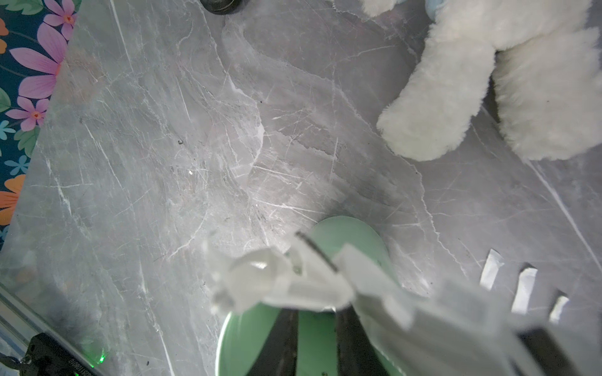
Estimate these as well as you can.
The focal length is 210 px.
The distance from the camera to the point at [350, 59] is 9.8 inches.
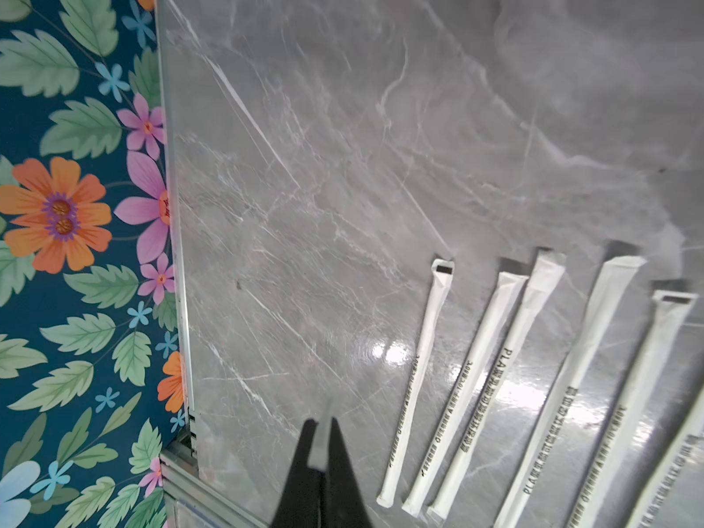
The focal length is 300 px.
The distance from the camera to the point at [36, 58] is 9.1 inches.
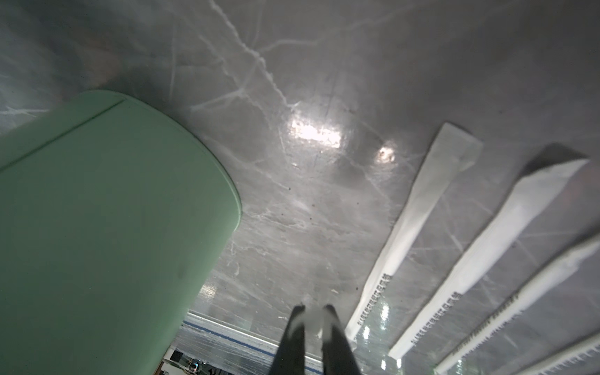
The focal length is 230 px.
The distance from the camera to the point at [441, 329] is 6.7 inches.
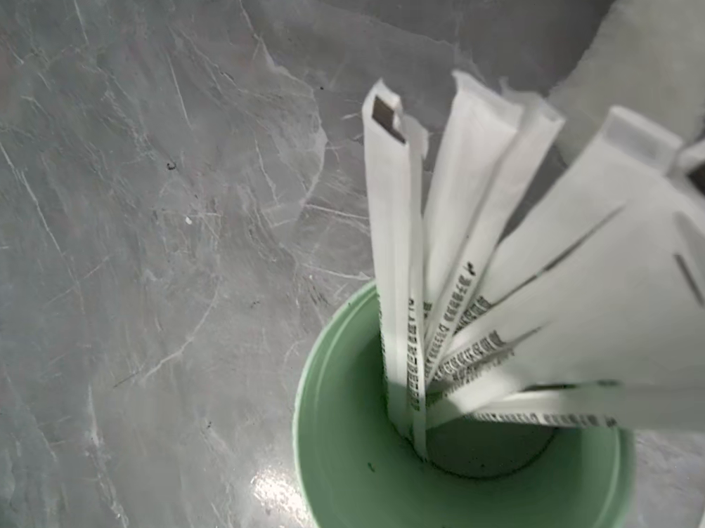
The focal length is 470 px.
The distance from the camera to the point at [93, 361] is 14.4 inches.
